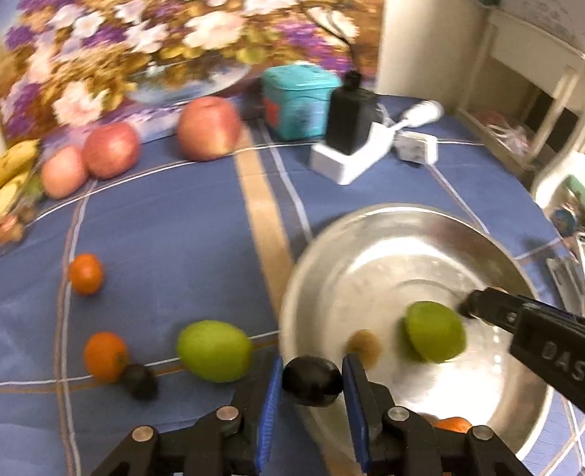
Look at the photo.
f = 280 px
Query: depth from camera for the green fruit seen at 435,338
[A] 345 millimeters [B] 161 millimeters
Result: [B]
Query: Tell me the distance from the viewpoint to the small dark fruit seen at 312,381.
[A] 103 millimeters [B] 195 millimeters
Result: [A]
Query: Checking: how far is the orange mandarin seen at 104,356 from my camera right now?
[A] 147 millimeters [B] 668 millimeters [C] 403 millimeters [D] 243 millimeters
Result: [A]
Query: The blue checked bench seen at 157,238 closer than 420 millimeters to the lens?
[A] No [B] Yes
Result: [B]
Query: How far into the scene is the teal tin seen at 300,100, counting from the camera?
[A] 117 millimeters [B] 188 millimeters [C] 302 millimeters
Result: [C]
